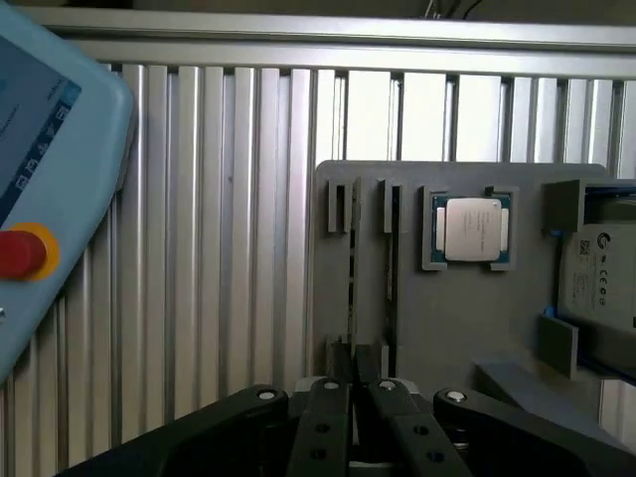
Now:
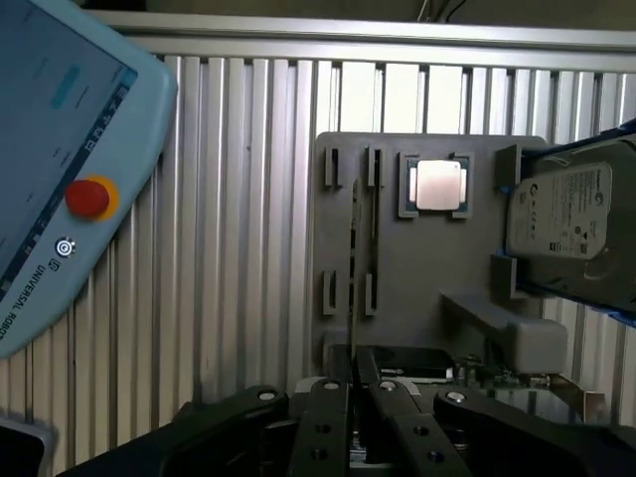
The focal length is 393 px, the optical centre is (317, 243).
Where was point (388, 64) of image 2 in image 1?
[406, 73]
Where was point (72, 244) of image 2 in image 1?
[1, 311]
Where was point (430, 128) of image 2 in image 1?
[460, 153]
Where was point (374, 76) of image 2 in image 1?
[388, 88]
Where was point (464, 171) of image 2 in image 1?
[506, 211]
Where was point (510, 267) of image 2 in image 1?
[570, 339]
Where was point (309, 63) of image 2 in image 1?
[306, 72]
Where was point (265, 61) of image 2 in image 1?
[250, 70]
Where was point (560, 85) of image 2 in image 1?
[625, 98]
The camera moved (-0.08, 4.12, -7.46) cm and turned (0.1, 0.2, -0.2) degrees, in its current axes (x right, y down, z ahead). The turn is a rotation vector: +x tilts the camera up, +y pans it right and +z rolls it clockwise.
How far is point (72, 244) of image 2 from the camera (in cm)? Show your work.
In image 1: (1, 311)
Lens distortion: small
With the camera's turn undone = (1, 311) rotated by (-0.1, -0.2, 0.2) degrees = (-2, 311)
Disparity in x = -2 - 72 = -74 px
Pixels from centre = -2 - 317 = -319 px
Depth = (focal length * move right - pixels from centre * move ahead) / disparity = (393 * (-0.08) - (-319) * (-7.46)) / (-74) = (-31.44 - 2379.74) / (-74) = -2411.18 / (-74) = 32.6 cm
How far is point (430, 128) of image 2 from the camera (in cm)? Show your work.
In image 1: (460, 153)
Lens distortion: small
With the camera's turn undone = (460, 153) rotated by (-0.1, -0.2, 0.2) degrees = (459, 154)
Disparity in x = 459 - 430 = 29 px
Pixels from centre = 459 - 317 = 142 px
Depth = (focal length * move right - pixels from centre * move ahead) / disparity = (393 * (-0.08) - 142 * (-7.46)) / 29 = (-31.44 - (-1059.32)) / 29 = 1027.88 / 29 = 35.4 cm
